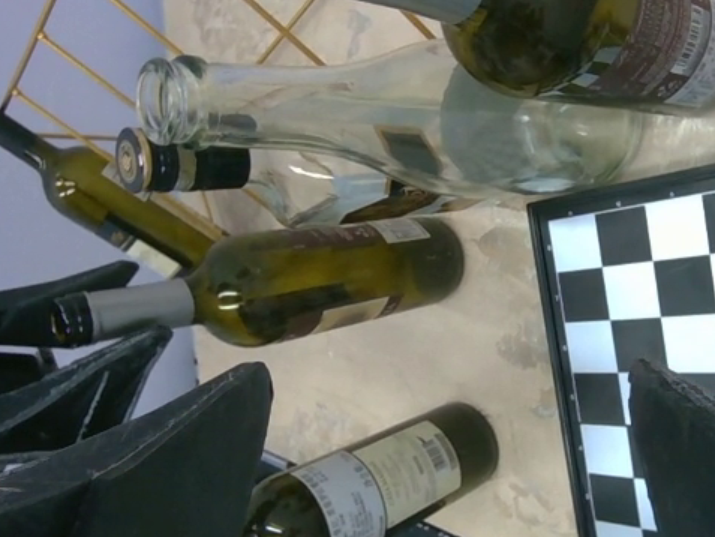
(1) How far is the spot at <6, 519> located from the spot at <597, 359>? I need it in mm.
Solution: Approx. 396 millimeters.
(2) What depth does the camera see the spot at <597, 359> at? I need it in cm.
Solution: Approx. 42.0 centimeters.
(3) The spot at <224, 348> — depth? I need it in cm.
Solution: Approx. 85.0 centimeters.
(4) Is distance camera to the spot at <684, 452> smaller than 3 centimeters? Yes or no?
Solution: No.
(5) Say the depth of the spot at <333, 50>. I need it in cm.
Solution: Approx. 61.5 centimeters.
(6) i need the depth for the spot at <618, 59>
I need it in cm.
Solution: Approx. 24.8 centimeters.
